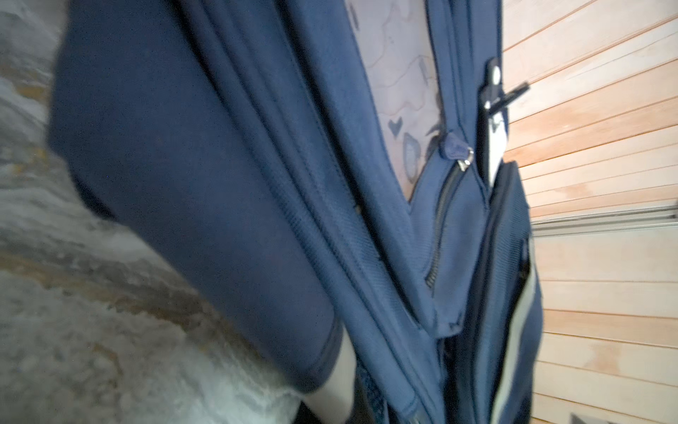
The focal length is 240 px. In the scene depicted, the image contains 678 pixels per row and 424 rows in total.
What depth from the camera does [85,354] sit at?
78 millimetres

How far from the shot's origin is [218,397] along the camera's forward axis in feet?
0.344

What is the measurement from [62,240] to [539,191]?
30.86 inches

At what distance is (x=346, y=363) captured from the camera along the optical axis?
0.257ft

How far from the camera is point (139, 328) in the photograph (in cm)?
8.9

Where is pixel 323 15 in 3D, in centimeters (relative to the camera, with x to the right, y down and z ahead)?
(-0.2, -5.0, 6.2)

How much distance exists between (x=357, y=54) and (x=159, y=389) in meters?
0.132

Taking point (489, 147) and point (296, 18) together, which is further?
point (489, 147)

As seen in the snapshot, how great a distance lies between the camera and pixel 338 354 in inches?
3.17

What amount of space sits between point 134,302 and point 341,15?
11.4 centimetres

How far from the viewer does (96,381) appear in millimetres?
79

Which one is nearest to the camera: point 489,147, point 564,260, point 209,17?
point 209,17

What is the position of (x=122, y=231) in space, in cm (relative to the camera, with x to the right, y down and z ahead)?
(-7.9, 0.5, 8.9)

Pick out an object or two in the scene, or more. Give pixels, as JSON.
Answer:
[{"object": "blue folds", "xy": [220, 184]}]

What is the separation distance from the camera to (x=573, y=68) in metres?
0.348

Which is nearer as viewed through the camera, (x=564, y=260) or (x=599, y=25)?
(x=599, y=25)

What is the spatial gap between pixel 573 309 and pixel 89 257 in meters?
0.896

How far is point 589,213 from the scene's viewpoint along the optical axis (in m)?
0.618
